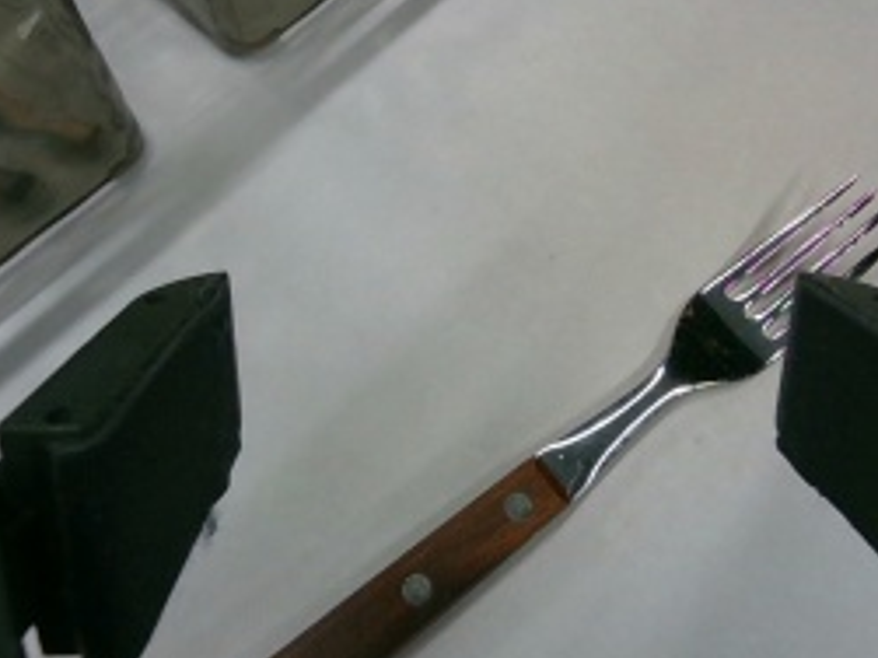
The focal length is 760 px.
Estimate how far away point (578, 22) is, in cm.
22.7
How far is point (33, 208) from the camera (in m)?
0.181
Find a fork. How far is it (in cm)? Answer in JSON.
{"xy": [732, 327], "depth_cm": 18.7}
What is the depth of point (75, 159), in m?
0.182
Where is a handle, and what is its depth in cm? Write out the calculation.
Pixel: (372, 624)
Edges: (390, 568), (431, 621)
Span in the image = √((431 − 390)² + (621 − 568)²) = 67 px
Physical span ≈ 1.3 cm
Depth = focal length × physical span ÷ span in the image = 760 × 1.3 ÷ 67 = 14.7 cm
